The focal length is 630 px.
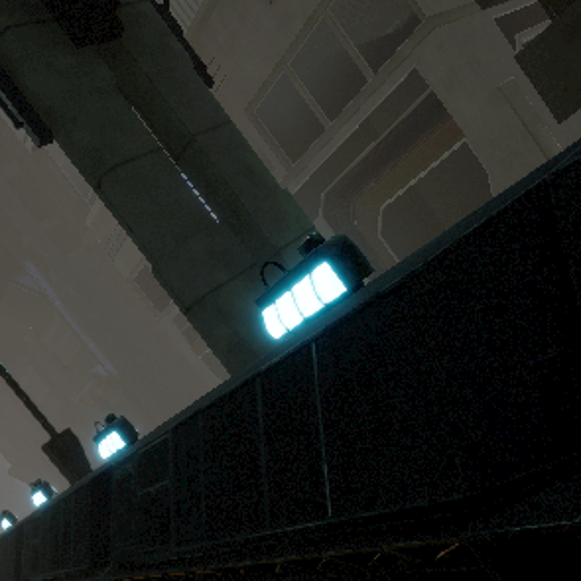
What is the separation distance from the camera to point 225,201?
8476 millimetres

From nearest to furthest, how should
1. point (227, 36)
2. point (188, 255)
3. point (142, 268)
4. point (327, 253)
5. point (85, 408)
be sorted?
point (327, 253) → point (188, 255) → point (227, 36) → point (142, 268) → point (85, 408)

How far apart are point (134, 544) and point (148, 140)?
4.63m

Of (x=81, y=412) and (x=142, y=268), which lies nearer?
(x=142, y=268)

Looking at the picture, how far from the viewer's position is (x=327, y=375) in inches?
121

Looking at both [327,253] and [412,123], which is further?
[412,123]

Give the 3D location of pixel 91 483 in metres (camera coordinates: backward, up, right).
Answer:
(-7.31, -2.16, -2.14)

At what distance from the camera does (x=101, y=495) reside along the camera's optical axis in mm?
7176

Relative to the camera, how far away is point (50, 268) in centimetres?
4334

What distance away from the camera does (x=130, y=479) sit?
5912 millimetres

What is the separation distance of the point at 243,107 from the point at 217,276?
1720 cm

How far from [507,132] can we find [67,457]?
13.5 m

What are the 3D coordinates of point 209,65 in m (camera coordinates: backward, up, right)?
(-25.99, 8.74, -2.92)

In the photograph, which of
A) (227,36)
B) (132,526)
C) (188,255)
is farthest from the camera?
(227,36)

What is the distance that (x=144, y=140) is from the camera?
7.94 metres

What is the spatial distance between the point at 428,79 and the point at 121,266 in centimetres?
2289

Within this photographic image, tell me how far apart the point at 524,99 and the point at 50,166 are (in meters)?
32.4

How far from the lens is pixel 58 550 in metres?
8.55

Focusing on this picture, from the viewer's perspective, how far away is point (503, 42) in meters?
18.5

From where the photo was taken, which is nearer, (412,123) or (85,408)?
(412,123)

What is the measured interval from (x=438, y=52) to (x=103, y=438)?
13340 millimetres

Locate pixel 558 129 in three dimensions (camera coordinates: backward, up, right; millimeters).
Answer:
(-18308, 4885, 8163)

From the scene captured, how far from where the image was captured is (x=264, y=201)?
836cm
